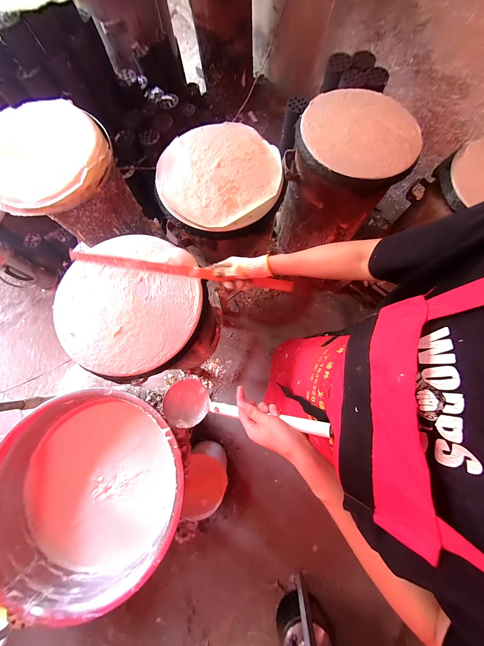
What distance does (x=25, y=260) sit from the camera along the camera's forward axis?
4.040ft

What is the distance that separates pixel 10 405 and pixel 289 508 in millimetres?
1467

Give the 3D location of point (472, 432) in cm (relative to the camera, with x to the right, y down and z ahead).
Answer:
(17.3, 8.2, 15.5)

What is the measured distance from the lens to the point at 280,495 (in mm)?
1242

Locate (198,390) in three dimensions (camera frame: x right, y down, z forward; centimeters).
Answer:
(-9.6, 15.1, 46.1)

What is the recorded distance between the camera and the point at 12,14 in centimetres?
68.3

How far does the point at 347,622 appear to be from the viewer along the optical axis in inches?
42.07

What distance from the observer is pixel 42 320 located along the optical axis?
1403mm

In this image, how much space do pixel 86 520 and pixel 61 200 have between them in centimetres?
94.4

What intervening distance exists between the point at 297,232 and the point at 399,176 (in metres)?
0.39

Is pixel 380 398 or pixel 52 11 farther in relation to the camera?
pixel 52 11

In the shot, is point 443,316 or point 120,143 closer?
point 443,316

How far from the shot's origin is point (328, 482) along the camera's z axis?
0.27m

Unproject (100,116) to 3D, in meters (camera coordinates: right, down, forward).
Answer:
(-0.644, -0.939, 0.940)

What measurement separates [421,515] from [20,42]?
1.56 meters

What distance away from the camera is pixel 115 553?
610 millimetres

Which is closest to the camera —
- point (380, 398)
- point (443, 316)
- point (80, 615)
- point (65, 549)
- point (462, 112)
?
point (443, 316)

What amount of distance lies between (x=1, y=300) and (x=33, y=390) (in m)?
0.74

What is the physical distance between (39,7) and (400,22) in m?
1.60

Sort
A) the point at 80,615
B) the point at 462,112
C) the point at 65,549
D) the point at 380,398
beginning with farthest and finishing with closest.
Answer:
the point at 462,112, the point at 65,549, the point at 80,615, the point at 380,398

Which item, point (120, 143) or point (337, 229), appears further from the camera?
point (120, 143)

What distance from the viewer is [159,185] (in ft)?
2.02

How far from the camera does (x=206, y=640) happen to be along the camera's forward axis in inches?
42.77
